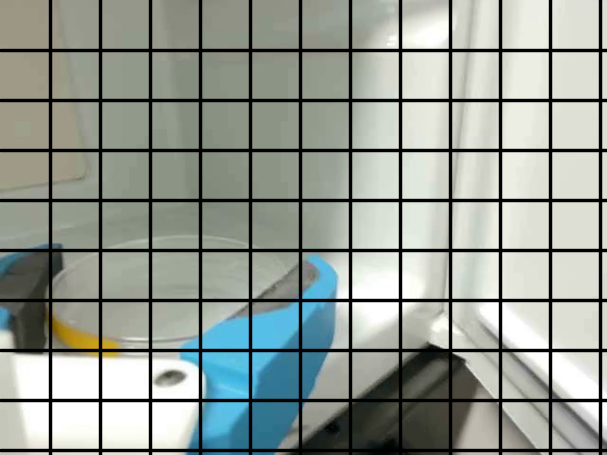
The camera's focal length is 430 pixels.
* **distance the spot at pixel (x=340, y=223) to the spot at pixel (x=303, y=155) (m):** 0.051
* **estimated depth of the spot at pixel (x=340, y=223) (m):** 0.266
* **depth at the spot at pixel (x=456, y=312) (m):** 0.226
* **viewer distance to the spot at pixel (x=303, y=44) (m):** 0.254
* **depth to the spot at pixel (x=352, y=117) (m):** 0.239
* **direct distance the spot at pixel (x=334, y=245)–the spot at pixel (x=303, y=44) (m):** 0.124
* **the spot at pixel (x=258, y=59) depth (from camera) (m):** 0.287
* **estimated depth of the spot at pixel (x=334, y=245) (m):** 0.276
